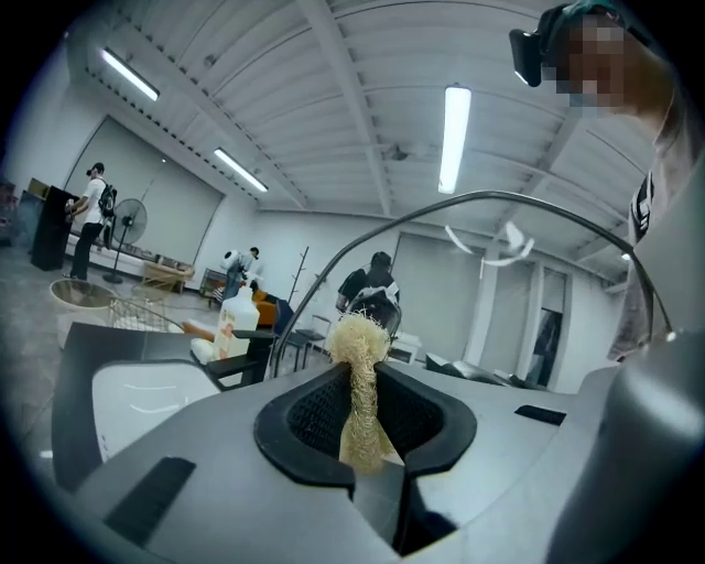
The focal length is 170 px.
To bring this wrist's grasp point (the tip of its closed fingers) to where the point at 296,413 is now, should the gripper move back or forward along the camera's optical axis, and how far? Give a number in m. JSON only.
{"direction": "back", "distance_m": 0.057}

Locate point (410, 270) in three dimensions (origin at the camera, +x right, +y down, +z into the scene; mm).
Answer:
(938, -189, 2956)

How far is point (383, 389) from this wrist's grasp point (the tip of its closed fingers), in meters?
0.030

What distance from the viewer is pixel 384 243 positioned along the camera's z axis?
3.094 meters

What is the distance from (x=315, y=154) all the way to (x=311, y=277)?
2101 millimetres

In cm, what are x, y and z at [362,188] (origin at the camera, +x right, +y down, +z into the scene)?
(7.4, -161.2, 270.8)

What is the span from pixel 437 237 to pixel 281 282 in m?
3.277

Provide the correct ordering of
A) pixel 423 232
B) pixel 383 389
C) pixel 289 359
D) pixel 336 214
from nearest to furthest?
pixel 383 389
pixel 289 359
pixel 423 232
pixel 336 214

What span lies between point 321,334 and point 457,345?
225.9 centimetres

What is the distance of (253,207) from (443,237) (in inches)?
190.56

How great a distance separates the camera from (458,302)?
8.581ft

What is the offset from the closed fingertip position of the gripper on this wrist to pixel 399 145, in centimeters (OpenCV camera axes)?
(40.2, -142.0, 128.6)

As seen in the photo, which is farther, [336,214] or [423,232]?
[336,214]

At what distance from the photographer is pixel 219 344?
1.130ft

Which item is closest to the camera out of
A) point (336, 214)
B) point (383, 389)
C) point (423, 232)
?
point (383, 389)

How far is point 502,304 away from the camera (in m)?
2.278

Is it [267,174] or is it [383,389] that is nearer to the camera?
[383,389]

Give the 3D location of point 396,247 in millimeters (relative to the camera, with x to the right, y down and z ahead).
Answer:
(695, -626, 3039)

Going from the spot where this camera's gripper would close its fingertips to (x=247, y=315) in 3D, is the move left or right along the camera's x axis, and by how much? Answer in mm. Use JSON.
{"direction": "left", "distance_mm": 286}

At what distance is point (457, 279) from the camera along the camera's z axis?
2705mm

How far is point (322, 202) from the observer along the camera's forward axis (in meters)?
3.461

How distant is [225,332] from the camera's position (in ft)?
1.133

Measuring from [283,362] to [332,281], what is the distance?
165.2 cm

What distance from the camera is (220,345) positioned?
0.342m

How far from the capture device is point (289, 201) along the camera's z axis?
3.757 m

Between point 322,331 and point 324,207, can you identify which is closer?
point 322,331

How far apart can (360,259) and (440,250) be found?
1493 millimetres
